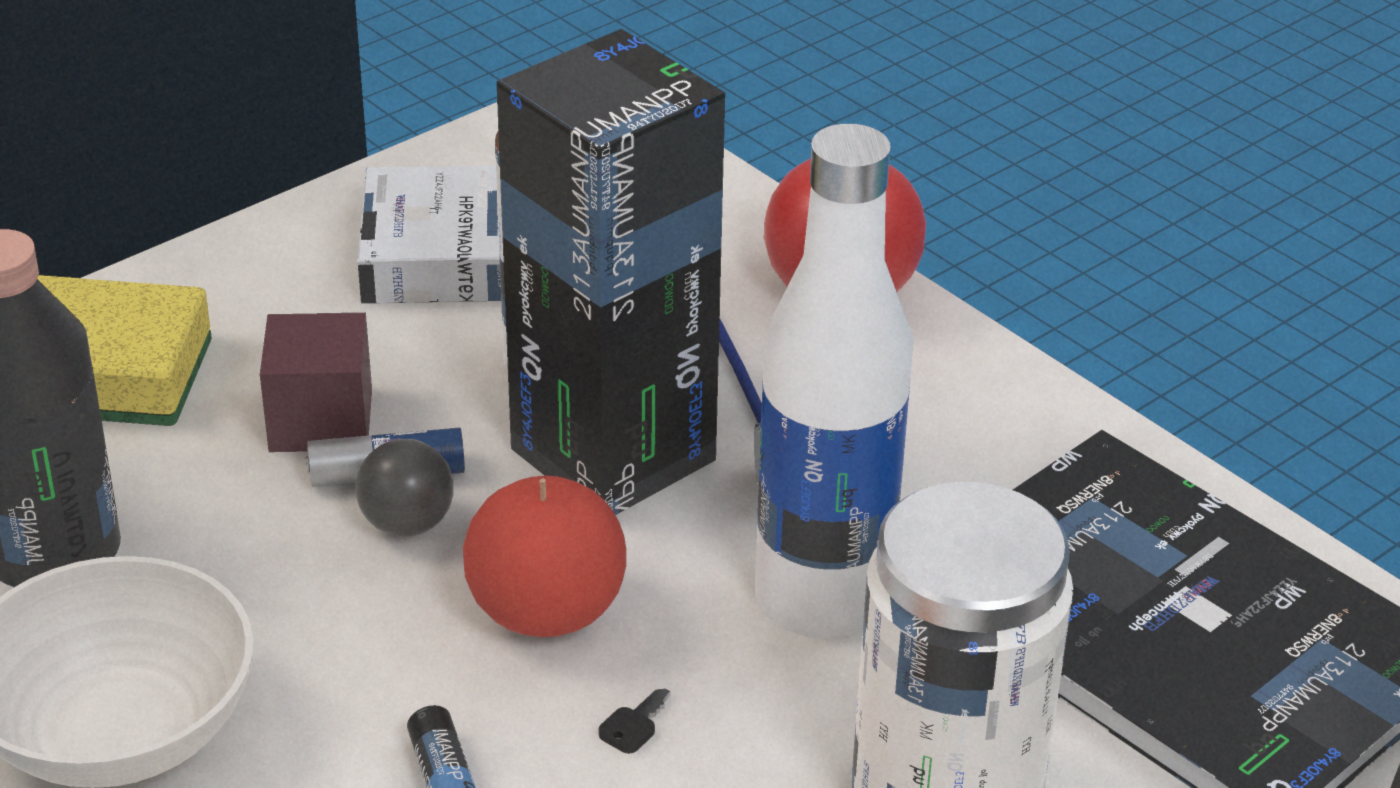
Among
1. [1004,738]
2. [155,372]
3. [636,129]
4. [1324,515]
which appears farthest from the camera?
[1324,515]

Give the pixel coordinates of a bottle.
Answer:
(832, 398)

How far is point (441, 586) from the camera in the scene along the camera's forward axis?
1.116m

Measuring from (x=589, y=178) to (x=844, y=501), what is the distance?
6.61 inches

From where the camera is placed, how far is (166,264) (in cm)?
130.1

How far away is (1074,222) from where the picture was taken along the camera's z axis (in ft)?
8.312

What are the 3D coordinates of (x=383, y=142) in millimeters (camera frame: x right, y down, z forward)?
(-325, -259, 2628)

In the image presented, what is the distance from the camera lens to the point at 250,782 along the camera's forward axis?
1.024 metres

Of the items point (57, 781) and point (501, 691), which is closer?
point (57, 781)

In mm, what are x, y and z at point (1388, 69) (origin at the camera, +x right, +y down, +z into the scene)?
(747, -352, 2773)

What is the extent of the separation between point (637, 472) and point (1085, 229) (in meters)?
1.449

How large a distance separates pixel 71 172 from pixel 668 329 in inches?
24.15

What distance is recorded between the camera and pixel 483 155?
4.544ft

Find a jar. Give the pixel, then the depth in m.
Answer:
(962,641), 0.922 m

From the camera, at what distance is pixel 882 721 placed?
96.6cm

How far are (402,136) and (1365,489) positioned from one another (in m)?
1.039

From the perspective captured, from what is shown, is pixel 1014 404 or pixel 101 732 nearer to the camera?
pixel 101 732

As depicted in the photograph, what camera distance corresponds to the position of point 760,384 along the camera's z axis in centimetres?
123.1

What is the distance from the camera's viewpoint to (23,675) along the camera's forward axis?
3.441ft
